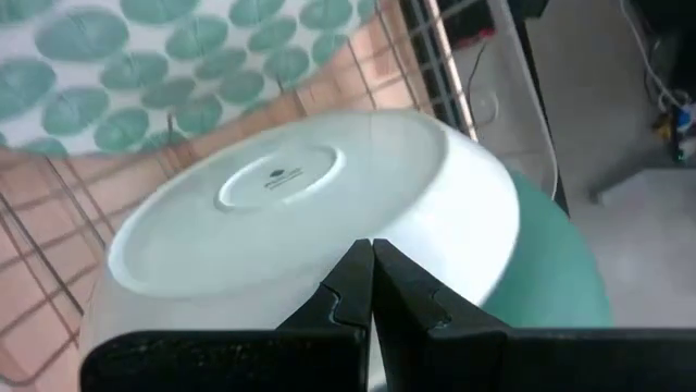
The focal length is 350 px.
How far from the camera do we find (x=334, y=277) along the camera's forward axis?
78mm

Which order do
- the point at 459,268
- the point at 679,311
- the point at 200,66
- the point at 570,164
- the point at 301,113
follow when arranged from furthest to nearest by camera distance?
the point at 679,311 > the point at 570,164 > the point at 301,113 > the point at 200,66 > the point at 459,268

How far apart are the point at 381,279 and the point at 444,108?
0.944ft

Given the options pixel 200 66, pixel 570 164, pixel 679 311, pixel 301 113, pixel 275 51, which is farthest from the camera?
pixel 679 311

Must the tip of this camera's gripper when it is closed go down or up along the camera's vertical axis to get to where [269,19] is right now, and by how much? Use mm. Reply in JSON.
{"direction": "up", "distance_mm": 122}

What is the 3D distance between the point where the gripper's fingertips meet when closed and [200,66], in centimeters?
16.7

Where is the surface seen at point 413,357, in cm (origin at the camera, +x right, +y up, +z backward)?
(1.2, -2.9, -6.3)

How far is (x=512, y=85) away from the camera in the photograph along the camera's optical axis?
144.0 cm

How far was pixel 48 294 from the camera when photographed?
248 mm

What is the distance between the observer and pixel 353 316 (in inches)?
2.43

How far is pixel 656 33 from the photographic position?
68.21 inches

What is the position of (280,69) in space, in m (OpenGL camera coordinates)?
(-0.049, 0.091, -0.258)

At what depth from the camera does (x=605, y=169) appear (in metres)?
1.708

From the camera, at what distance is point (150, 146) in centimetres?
22.9

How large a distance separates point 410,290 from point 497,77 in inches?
60.51

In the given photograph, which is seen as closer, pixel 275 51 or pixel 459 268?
pixel 459 268

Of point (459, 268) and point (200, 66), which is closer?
point (459, 268)

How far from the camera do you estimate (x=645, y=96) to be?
176.3 centimetres

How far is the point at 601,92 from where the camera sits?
1652 millimetres

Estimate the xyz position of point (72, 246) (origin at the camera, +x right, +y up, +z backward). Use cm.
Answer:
(-19.7, -3.7, -25.1)

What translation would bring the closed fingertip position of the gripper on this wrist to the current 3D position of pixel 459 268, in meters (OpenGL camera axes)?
(0.025, -0.005, -0.004)

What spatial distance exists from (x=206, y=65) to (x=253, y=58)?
1.38 inches

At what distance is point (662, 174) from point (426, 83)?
2.002 meters

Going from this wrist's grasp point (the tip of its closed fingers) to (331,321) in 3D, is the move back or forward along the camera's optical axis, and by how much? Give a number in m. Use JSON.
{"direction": "back", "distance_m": 0.049}

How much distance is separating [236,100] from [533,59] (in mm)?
1597

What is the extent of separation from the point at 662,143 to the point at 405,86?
2212mm

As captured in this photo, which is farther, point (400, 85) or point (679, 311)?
point (679, 311)
